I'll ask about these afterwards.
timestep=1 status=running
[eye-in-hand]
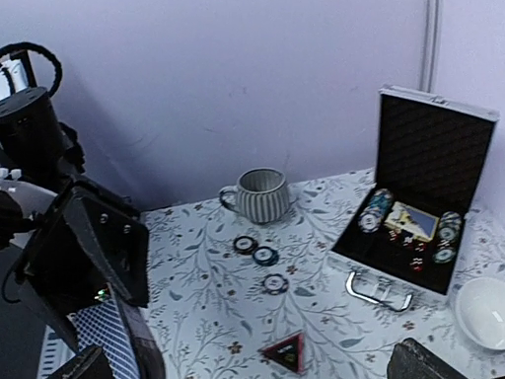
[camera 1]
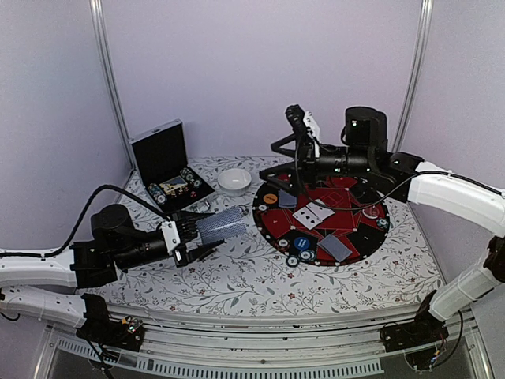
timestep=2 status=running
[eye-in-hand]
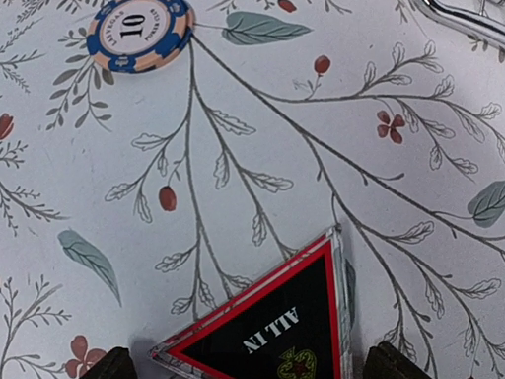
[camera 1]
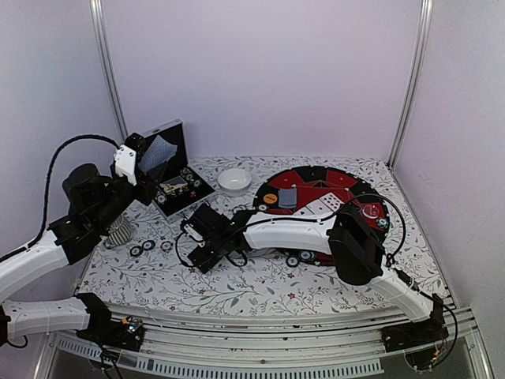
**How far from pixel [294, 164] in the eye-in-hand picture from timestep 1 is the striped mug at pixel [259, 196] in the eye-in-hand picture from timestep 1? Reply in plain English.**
approx 231mm

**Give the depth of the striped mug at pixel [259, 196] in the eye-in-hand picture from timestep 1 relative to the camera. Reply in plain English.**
Somewhere near 582mm.

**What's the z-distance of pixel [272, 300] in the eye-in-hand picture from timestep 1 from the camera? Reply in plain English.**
488mm, roughly.

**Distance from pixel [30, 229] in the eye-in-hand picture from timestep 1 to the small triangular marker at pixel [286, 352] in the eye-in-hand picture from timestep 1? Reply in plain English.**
About 348mm, straight-line.

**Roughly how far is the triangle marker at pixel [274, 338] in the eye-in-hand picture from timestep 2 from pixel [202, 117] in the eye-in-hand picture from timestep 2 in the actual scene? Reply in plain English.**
Somewhere around 74mm.

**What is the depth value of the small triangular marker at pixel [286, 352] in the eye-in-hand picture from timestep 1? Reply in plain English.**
Approximately 411mm.

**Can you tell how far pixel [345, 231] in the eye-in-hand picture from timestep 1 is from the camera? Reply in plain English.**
Approximately 547mm.

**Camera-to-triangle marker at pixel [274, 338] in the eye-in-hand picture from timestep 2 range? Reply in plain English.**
Roughly 95mm from the viewpoint.

